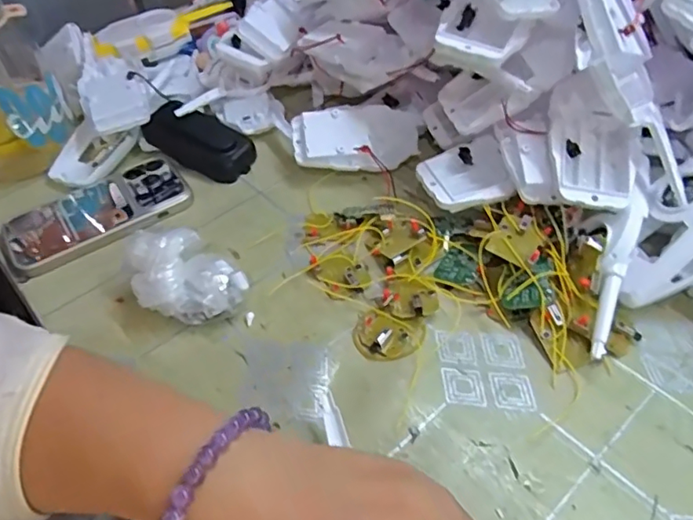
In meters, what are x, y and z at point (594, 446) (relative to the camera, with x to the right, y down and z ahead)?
(0.144, 0.108, 0.319)

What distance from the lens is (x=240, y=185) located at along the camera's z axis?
0.501 metres

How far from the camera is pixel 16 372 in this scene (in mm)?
249

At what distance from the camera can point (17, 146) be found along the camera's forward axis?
50.8 centimetres

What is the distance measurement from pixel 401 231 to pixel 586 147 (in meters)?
0.148

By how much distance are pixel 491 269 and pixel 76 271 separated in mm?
323

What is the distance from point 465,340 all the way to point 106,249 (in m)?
0.294

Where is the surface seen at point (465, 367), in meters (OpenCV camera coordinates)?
(0.078, 0.070, 0.359)

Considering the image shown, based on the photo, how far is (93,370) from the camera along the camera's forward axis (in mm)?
267

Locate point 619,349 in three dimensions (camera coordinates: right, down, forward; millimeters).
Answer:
(178, 58, 357)

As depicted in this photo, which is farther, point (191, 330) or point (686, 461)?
point (191, 330)

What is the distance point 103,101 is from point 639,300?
1.562ft

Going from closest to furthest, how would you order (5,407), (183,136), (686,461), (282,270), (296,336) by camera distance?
(5,407)
(686,461)
(296,336)
(282,270)
(183,136)

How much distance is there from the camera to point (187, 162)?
0.520 meters

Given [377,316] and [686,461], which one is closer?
[686,461]

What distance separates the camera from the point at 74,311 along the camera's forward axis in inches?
16.21

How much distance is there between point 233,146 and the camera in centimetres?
49.6

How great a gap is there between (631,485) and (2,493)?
0.316 m

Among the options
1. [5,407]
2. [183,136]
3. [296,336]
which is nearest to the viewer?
[5,407]

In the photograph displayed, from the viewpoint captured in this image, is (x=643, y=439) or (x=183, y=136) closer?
(x=643, y=439)

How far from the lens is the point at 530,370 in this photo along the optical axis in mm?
355

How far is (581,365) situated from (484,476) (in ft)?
0.333

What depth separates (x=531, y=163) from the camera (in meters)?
0.400
